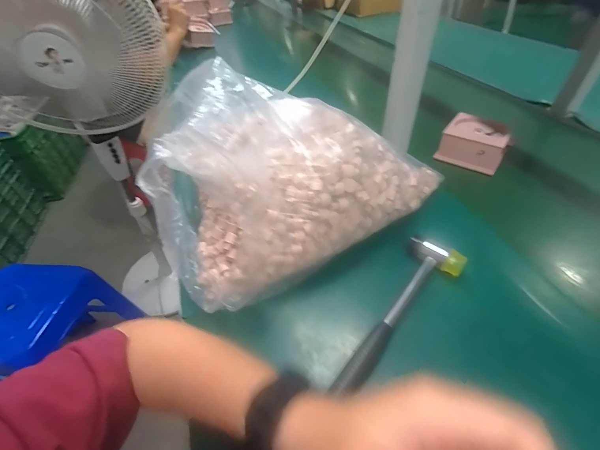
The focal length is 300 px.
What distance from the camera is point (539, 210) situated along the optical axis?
2.499 ft

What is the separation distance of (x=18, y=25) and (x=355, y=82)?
174.7 cm

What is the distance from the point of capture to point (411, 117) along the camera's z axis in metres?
0.521

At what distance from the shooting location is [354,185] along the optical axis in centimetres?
34.8

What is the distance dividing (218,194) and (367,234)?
0.680 ft

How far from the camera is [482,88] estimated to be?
2.605 ft

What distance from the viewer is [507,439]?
116 mm

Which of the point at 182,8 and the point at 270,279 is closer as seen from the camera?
the point at 270,279

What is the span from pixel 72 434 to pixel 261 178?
0.903ft

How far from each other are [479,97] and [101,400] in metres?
0.979

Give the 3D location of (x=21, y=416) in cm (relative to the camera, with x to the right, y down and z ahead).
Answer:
(-15.7, 10.8, 16.8)

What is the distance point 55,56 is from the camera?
54.4cm

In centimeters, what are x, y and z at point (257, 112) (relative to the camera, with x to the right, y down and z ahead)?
(-4.1, -11.0, 29.0)

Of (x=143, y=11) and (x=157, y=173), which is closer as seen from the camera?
(x=157, y=173)

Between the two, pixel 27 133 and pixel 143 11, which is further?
pixel 27 133

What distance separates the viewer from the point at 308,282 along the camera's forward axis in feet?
1.280

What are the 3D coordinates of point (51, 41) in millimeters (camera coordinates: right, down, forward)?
(-461, -340, 552)

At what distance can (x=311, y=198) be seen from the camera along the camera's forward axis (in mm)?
341

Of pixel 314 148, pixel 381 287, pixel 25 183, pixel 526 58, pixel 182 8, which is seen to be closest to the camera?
pixel 314 148

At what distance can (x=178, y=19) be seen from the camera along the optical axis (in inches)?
43.73

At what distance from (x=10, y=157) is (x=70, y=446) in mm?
1961

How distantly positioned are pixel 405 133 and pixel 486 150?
0.148 m

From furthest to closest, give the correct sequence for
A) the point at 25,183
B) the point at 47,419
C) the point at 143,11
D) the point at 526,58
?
the point at 25,183 → the point at 526,58 → the point at 143,11 → the point at 47,419
